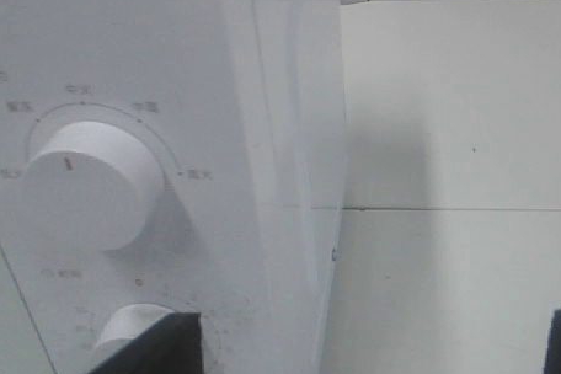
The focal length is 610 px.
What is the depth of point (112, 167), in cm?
17.4
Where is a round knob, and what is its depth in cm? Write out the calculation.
Position in the image: (94, 183)
Edge pixels: (64, 241), (120, 129)
Size in pixels = sqrt((120 - 64)**2 + (241 - 129)**2) = 125 px
True size ~ 3.9 cm
Distance from the camera = focal length * true size / size in pixels = 610 * 3.9 / 125 = 19.0 cm
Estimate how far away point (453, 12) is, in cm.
92.9
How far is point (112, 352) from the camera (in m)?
0.215
